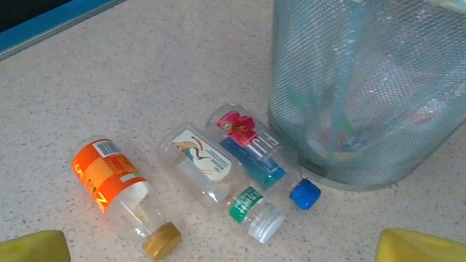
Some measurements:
Query: The gripper tips — how far from the gold cap? Answer in centimeters. Leave out the unit.
Result: 26.0
Query: The gripper tips — how far from the bottle at [119, 188]? Answer in centimeters. Leave out the unit.
Result: 28.1
